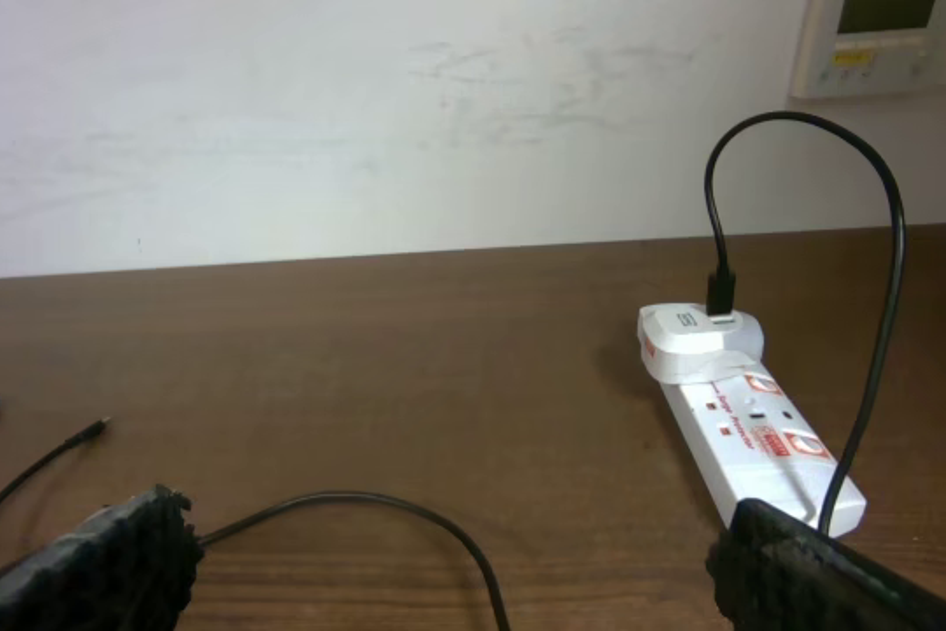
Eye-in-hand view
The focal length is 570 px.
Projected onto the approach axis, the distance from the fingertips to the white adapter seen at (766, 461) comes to 164 mm.
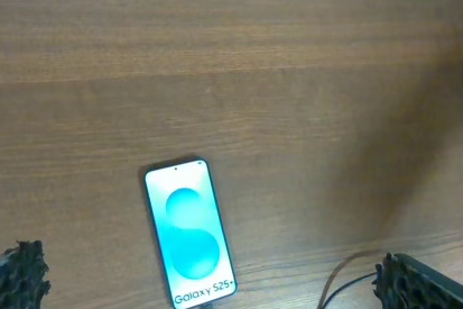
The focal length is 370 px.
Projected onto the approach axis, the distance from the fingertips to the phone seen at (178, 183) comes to 280 mm.
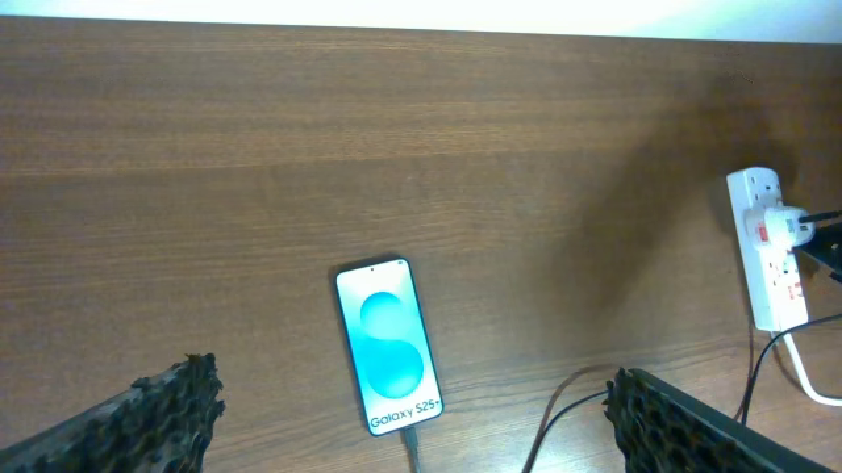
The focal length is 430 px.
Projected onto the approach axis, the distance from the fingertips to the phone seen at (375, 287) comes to 280 mm.
